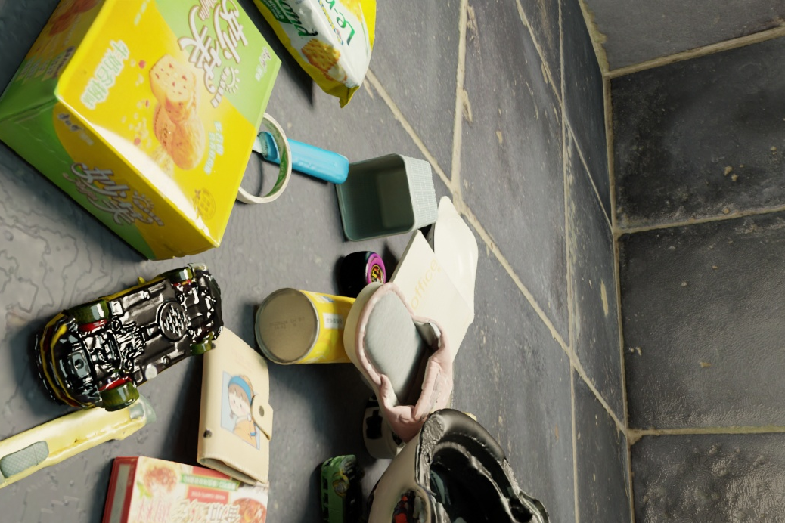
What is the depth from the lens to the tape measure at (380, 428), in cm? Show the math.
Opposite edges: (367, 400), (399, 451)
True span across the line of sight ≈ 7.0 cm
Apparent span = √((399 - 367)² + (451 - 400)²) = 60 px
Focal length ≈ 690 px
Depth = focal length × true span / apparent span = 690 × 7.0 / 60 = 80.5 cm
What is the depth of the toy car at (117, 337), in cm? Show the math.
Opposite edges: (40, 379), (222, 305)
True span across the line of sight ≈ 13.8 cm
Apparent span = √((222 - 40)² + (379 - 305)²) = 196 px
Depth = focal length × true span / apparent span = 690 × 13.8 / 196 = 48.6 cm
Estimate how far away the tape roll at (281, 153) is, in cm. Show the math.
Opposite edges: (272, 116), (242, 203)
True span across the line of sight ≈ 8.5 cm
Apparent span = √((272 - 242)² + (203 - 116)²) = 92 px
Depth = focal length × true span / apparent span = 690 × 8.5 / 92 = 63.8 cm
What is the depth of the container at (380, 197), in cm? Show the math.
Opposite edges: (338, 204), (434, 186)
True span across the line of sight ≈ 11.8 cm
Apparent span = √((434 - 338)² + (204 - 186)²) = 98 px
Depth = focal length × true span / apparent span = 690 × 11.8 / 98 = 83.1 cm
